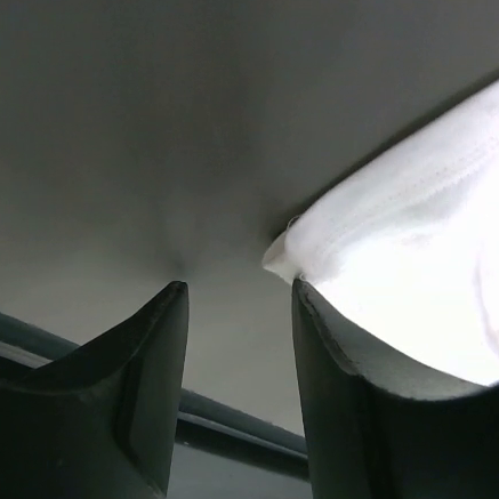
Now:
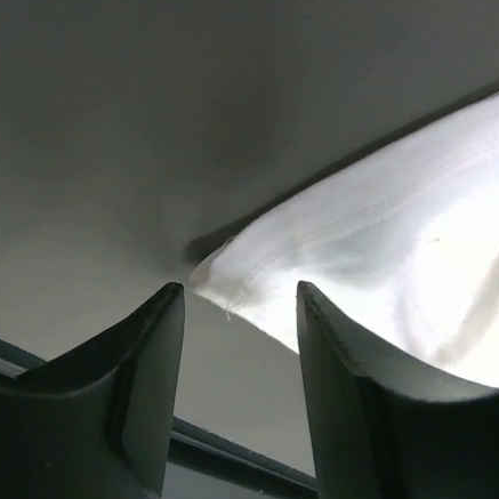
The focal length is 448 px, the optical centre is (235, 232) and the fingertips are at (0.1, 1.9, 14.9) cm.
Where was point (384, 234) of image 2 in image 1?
[462, 195]
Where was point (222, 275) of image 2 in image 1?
[293, 251]
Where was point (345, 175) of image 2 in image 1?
[422, 136]
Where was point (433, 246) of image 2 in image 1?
out of view
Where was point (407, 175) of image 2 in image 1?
[486, 130]
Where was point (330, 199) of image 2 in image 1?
[407, 162]
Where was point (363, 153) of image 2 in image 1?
[442, 111]
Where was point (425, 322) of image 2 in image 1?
[498, 288]
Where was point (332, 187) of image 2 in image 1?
[411, 149]
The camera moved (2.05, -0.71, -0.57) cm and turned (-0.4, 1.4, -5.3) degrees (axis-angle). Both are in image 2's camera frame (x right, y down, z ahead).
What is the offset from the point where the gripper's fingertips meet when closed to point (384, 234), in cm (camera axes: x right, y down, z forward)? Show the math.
Same point in image 1: (462, 195)
Lens distortion: small
Without the rotation = (462, 195) rotated by (0.4, -1.4, 5.3) degrees = (451, 213)
Shift in x = 451 - 384 = 67 px
Pixels from centre = 451 - 235 = 216 px
Depth = (focal length · move right - pixels from centre · move ahead) / shift = (448 · 2.05 - 216 · (-0.57)) / 67 = (918.4 - (-123.12)) / 67 = 1041.52 / 67 = 15.5 cm
Right of the camera = (x - centre x) · depth / focal length = (384 - 235) · 15.5 / 448 = 5.2 cm
Down from the camera = (y - centre y) · depth / focal length = (234 - 232) · 15.5 / 448 = 0.1 cm
From the fingertips = (right, down, depth) - fingertips = (5.2, 0.1, 15.5) - (0.1, 1.9, 14.9) = (5.1, -1.8, 0.6) cm
Is that point where the fingertips would close? no
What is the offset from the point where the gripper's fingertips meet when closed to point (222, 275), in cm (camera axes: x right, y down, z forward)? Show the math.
Same point in image 1: (293, 251)
Lens distortion: small
Without the rotation = (293, 251) rotated by (0.4, -1.4, 5.3) degrees = (280, 253)
Shift in x = 280 - 222 = 58 px
Pixels from centre = 280 - 235 = 45 px
Depth = (focal length · move right - pixels from centre · move ahead) / shift = (448 · 2.05 - 45 · (-0.57)) / 58 = (918.4 - (-25.65)) / 58 = 944.05 / 58 = 16.3 cm
Right of the camera = (x - centre x) · depth / focal length = (222 - 235) · 16.3 / 448 = -0.5 cm
Down from the camera = (y - centre y) · depth / focal length = (275 - 232) · 16.3 / 448 = 1.6 cm
From the fingertips = (right, down, depth) - fingertips = (-0.5, 1.6, 16.3) - (0.1, 1.9, 14.9) = (-0.6, -0.3, 1.4) cm
Is that point where the fingertips would close? maybe
